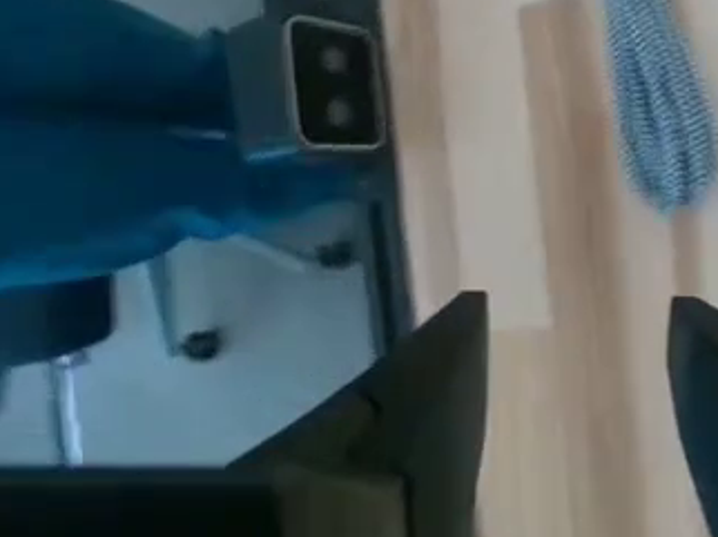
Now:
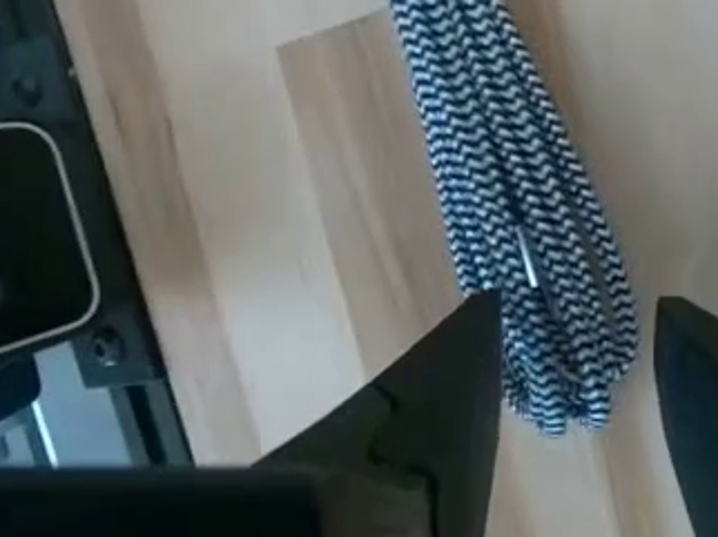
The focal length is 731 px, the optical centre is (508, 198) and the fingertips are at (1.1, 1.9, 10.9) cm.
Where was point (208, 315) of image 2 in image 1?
[438, 157]
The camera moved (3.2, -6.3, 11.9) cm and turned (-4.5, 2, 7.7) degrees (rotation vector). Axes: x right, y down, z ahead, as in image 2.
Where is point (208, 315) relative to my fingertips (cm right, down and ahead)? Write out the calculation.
Same point in image 1: (438, 157)
Lens distortion: small
Without the rotation = (438, 157) rotated by (4.5, -2, -7.7) degrees = (403, 111)
Disparity in y = 111 - 315 = -204 px
Pixels from centre = 111 - 198 = -87 px
Depth = (focal length * move down - pixels from centre * move ahead) / disparity = (731 * (-6.3) - (-87) * 11.9) / (-204) = (-4605.3 - (-1035.3)) / (-204) = -3570 / (-204) = 17.5 cm
Right of the camera = (x - centre x) * depth / focal length = (208 - 508) * 17.5 / 731 = -7.2 cm
Down from the camera = (y - centre y) * depth / focal length = (315 - 198) * 17.5 / 731 = 2.8 cm
Offset = (right, down, depth) - fingertips = (-7.2, 2.8, 17.5) - (1.1, 1.9, 10.9) = (-8.3, 0.9, 6.6) cm
Would closing now pinch that exact spot? no
